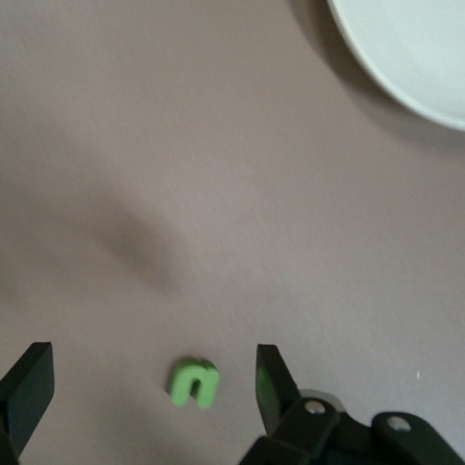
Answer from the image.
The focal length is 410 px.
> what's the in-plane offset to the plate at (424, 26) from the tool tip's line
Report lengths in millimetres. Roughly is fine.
right 136 mm / up 157 mm
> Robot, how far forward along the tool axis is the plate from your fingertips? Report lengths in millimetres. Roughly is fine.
55 mm
